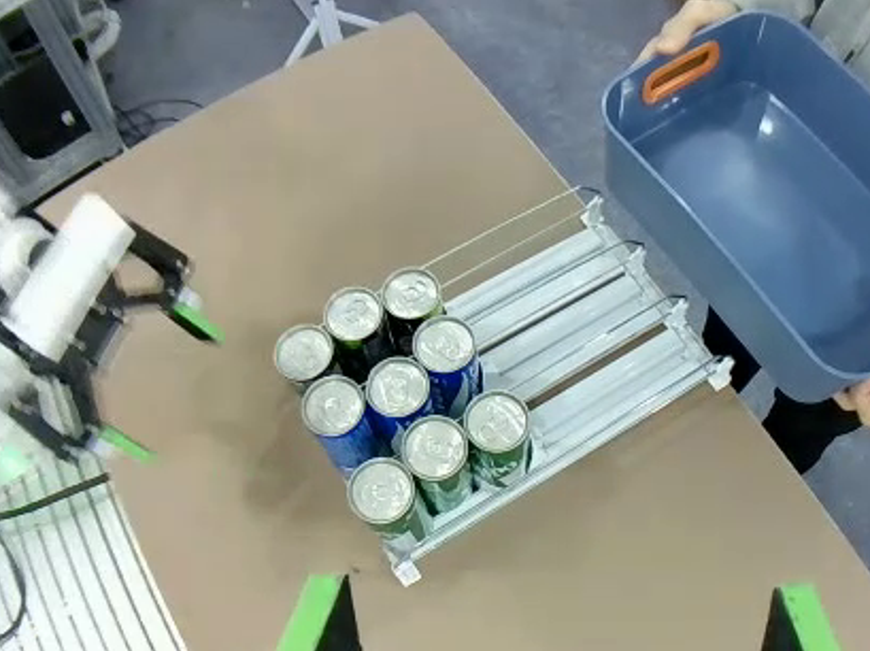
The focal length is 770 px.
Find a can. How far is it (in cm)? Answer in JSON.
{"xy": [443, 345], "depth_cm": 61.5}
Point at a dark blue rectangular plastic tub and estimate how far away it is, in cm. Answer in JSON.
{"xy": [788, 190], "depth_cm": 61.2}
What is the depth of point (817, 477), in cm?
167.5
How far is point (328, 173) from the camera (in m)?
0.849
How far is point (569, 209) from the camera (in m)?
0.838
